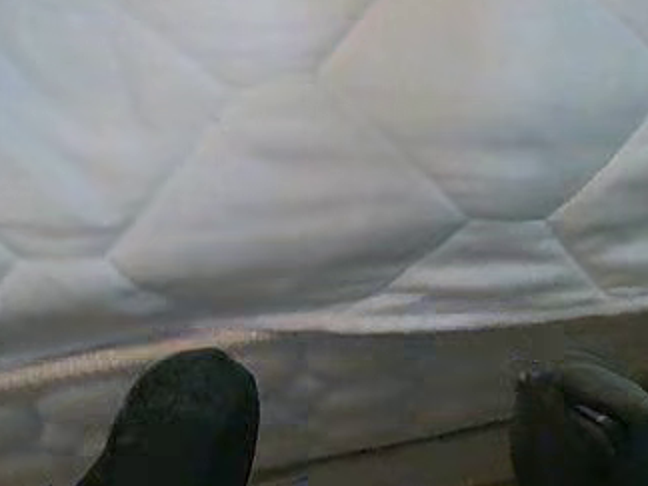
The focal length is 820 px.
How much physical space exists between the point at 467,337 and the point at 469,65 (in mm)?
129

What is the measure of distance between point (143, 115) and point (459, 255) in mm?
144

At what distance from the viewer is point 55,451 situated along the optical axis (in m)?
0.418

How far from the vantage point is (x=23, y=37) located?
342 mm

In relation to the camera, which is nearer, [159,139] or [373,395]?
[159,139]

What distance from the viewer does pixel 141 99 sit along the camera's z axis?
333 millimetres

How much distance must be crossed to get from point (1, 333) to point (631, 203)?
0.272m

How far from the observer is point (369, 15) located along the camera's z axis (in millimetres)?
345

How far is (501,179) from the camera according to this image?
13.55 inches

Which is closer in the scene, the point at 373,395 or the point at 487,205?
the point at 487,205

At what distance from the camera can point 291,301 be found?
0.358 metres

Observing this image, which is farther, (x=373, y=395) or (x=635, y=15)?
(x=373, y=395)

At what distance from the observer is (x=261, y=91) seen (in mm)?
335

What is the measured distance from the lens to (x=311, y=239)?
0.340 metres

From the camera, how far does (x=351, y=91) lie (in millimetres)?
337

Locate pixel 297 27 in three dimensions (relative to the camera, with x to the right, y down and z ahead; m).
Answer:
(-0.011, -0.086, 0.343)

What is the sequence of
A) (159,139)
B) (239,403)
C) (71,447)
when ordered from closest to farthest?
(239,403) < (159,139) < (71,447)

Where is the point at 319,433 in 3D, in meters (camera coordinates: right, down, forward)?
(-0.003, 0.115, 0.484)

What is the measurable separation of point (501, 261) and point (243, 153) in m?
0.123

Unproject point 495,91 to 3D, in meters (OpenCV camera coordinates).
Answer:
(0.069, -0.060, 0.340)

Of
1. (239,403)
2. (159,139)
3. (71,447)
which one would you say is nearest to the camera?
(239,403)

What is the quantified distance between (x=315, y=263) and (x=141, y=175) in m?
0.079

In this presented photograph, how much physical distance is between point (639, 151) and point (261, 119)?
0.517ft
